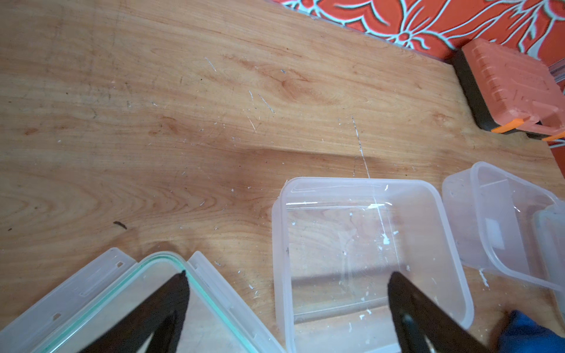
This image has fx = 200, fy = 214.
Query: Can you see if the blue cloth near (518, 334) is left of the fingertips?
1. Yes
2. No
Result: 2.
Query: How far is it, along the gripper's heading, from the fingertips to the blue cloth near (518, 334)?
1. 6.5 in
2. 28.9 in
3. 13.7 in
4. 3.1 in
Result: 4.
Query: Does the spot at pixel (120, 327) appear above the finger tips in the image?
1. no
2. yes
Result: 1.
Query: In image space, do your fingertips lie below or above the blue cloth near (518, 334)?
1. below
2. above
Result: 2.
